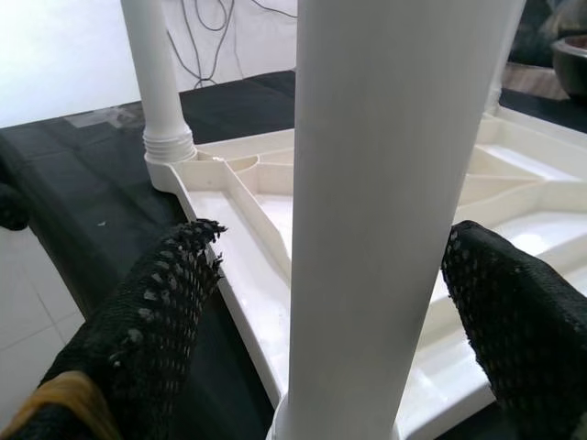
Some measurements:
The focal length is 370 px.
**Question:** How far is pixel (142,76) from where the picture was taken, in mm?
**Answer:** Pixel (142,76) sits about 346 millimeters away.

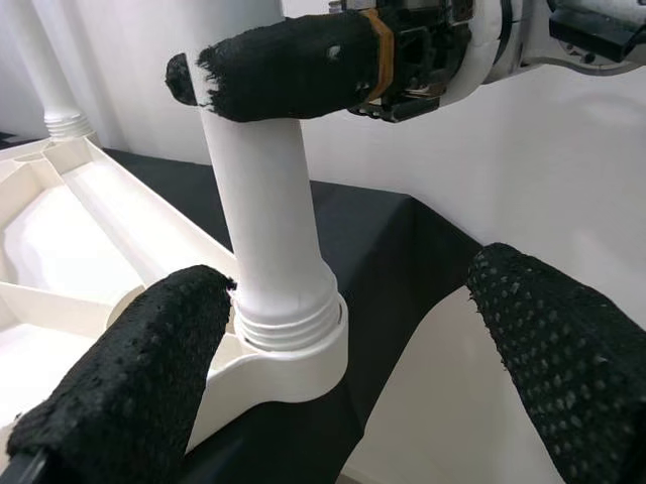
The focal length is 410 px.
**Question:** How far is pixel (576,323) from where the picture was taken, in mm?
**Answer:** Pixel (576,323) sits about 68 millimeters away.

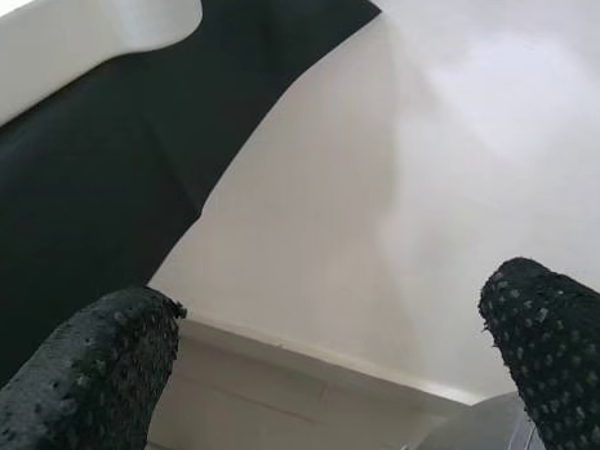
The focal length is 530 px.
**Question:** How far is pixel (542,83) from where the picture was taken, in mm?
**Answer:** Pixel (542,83) sits about 446 millimeters away.

